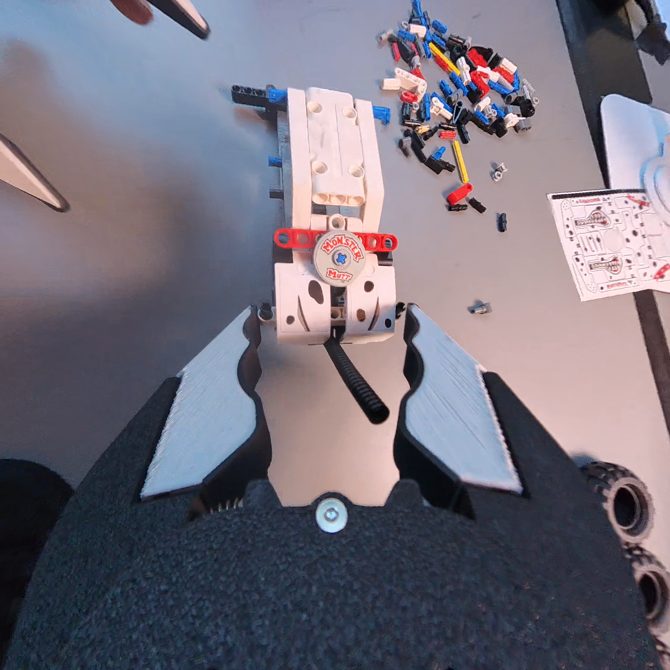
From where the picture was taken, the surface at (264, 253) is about 7.8in away.
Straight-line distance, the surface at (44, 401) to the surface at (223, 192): 6.5in.
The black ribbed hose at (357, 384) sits 4.3in from the camera.
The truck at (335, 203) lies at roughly 4.8in from the camera.
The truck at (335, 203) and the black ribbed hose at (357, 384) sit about 3.1in from each other.
